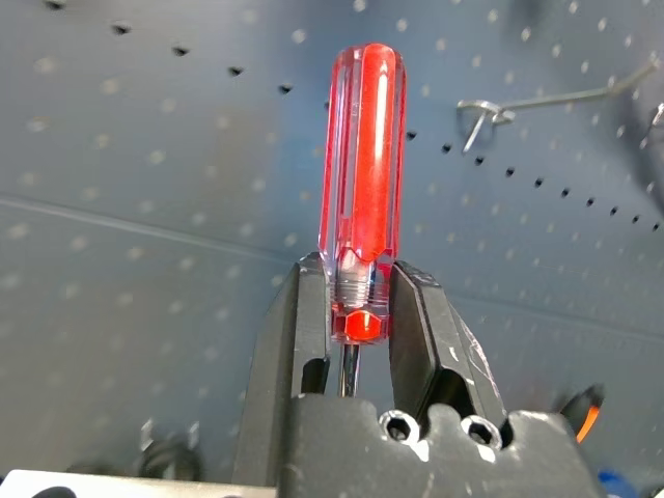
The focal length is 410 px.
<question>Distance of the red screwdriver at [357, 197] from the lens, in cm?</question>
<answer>12.0 cm</answer>
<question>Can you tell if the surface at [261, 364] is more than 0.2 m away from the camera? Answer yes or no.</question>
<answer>no</answer>
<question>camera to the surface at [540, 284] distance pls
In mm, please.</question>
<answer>284 mm</answer>
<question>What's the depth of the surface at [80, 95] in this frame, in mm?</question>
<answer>179 mm</answer>
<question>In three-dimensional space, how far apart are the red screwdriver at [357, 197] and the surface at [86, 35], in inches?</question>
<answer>5.8 in</answer>
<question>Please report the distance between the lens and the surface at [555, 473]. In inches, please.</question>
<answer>2.2 in</answer>
